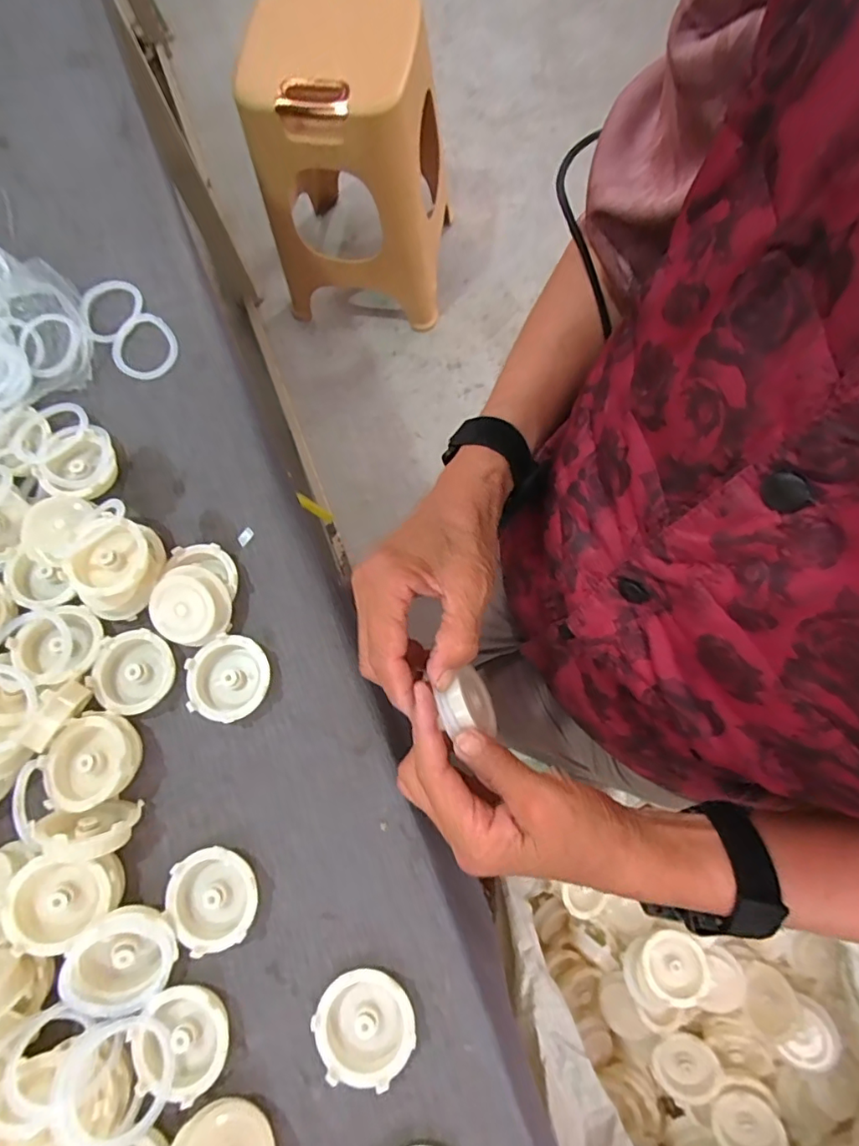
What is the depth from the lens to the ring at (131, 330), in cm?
47.1
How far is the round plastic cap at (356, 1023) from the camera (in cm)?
32.8
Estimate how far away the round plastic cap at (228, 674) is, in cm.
38.6
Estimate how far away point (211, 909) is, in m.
0.343
